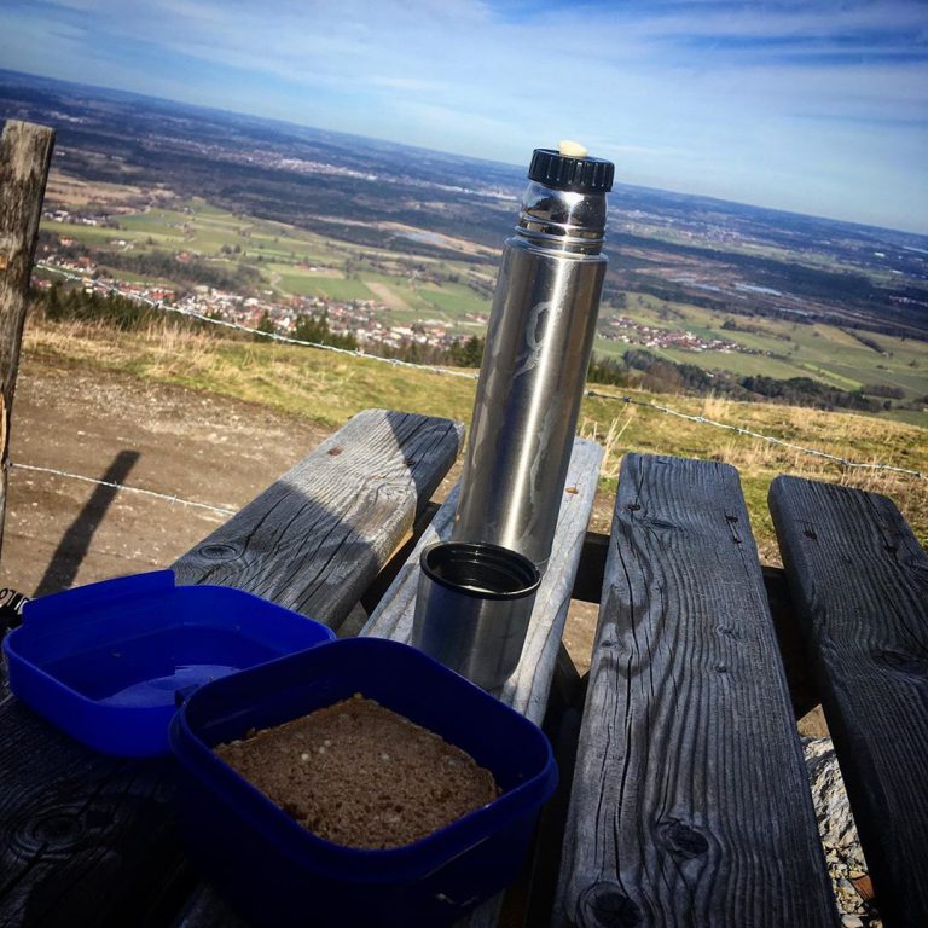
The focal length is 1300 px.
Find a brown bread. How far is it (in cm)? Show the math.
Location: (361, 773)
Edges: (216, 752), (494, 795)
Size in pixels = √((494 - 216)² + (795 - 752)²) = 281 px
Actual size ≈ 13.7 cm
Distance = focal length × actual size / size in pixels = 1300 × 13.7 / 281 = 63.4 cm
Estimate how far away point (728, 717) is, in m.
0.760
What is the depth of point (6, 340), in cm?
102.8
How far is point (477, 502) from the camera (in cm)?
85.1
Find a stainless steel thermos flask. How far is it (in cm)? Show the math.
Location: (535, 359)
Edges: (503, 544), (572, 156)
Size in pixels = √((572 - 503)² + (544 - 156)²) = 394 px
Actual size ≈ 24.9 cm
Distance = focal length × actual size / size in pixels = 1300 × 24.9 / 394 = 82.2 cm
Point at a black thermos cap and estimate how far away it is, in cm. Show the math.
Location: (570, 172)
Edges: (529, 166), (612, 179)
Size in pixels = √((612 - 529)² + (179 - 166)²) = 84 px
Actual size ≈ 5.0 cm
Distance = focal length × actual size / size in pixels = 1300 × 5.0 / 84 = 77.4 cm
